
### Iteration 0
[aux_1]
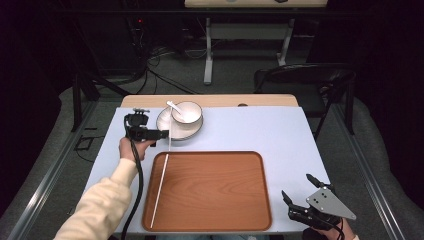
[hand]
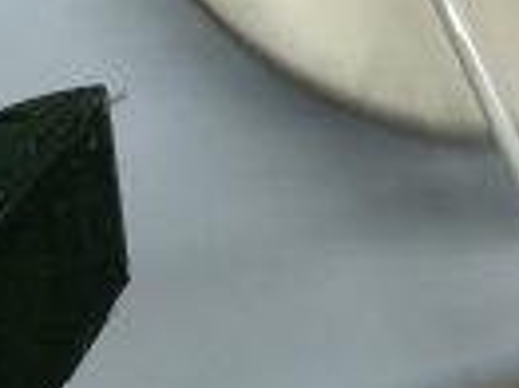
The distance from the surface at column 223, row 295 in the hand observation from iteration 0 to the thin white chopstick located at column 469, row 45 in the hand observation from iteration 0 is 7.7 cm.

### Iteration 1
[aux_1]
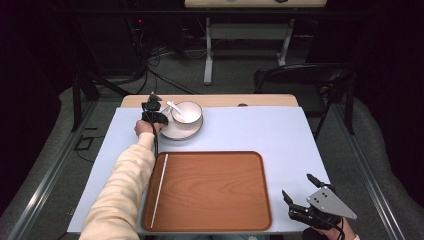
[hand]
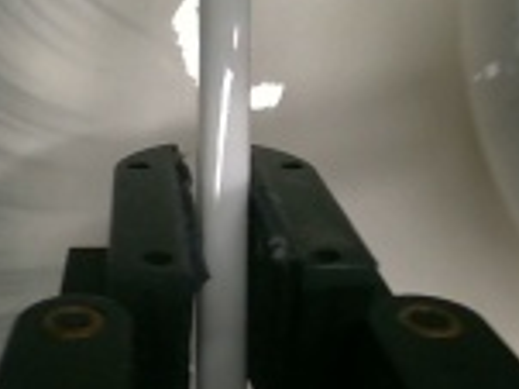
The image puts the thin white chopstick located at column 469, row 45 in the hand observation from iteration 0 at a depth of 18.8 cm.
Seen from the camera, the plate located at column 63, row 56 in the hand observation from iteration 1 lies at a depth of 10.8 cm.
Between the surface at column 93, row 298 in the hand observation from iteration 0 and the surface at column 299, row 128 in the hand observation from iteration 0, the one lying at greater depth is the surface at column 299, row 128 in the hand observation from iteration 0.
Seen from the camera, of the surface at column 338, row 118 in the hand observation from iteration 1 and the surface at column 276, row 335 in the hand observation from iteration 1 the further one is the surface at column 338, row 118 in the hand observation from iteration 1.
